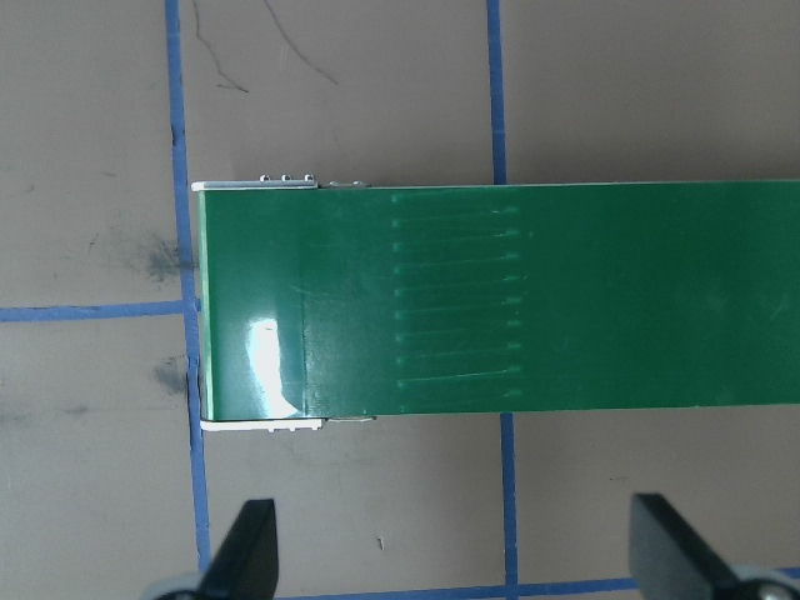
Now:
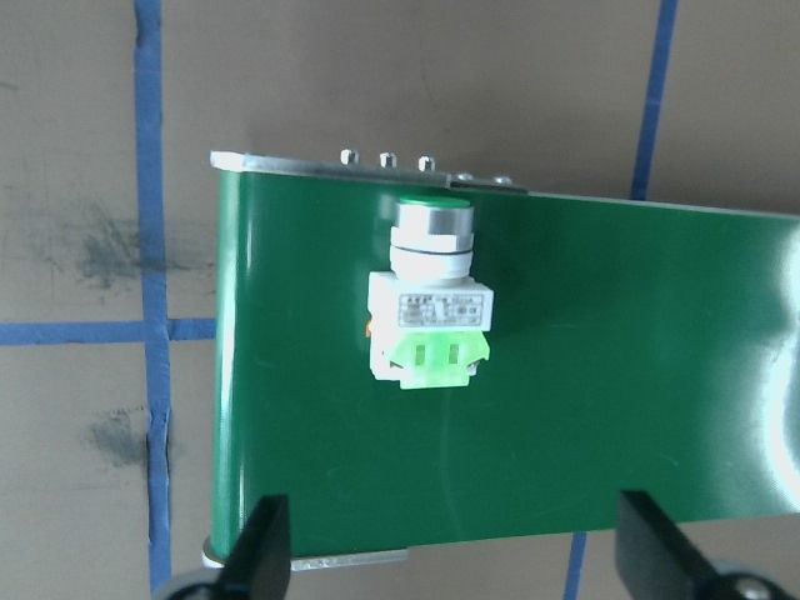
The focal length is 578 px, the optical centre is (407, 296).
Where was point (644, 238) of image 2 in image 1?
[455, 207]
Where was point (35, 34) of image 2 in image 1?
[124, 146]
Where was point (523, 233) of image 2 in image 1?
[370, 210]
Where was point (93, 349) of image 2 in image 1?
[155, 318]
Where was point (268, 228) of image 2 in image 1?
[220, 219]
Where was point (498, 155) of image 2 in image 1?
[392, 179]
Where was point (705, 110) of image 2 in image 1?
[543, 131]
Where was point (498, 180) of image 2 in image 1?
[355, 183]
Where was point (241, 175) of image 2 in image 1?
[204, 193]
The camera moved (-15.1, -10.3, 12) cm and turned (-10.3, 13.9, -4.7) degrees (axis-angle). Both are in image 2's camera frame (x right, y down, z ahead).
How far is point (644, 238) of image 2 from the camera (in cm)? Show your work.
Match in image 1: (455, 207)
Lens distortion: small
Corrected for the turn = (455, 207) rotated by (10.3, -13.9, 4.7) degrees = (325, 93)
Shift in x = 325 - 644 = -319 px
Pixels from centre = 325 - 407 = -82 px
Depth = (focal length * move right - pixels from centre * move ahead) / shift = (578 * (-15.1) - (-82) * 12) / (-319) = (-8727.8 - (-984)) / (-319) = -7743.8 / (-319) = 24.3 cm
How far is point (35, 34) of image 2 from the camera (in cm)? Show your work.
Match in image 1: (124, 146)
Lens distortion: small
Corrected for the turn = (124, 146) rotated by (10.3, -13.9, 4.7) degrees = (-89, -48)
Shift in x = -89 - 35 = -124 px
Pixels from centre = -89 - 407 = -496 px
Depth = (focal length * move right - pixels from centre * move ahead) / shift = (578 * (-15.1) - (-496) * 12) / (-124) = (-8727.8 - (-5952)) / (-124) = -2775.8 / (-124) = 22.4 cm
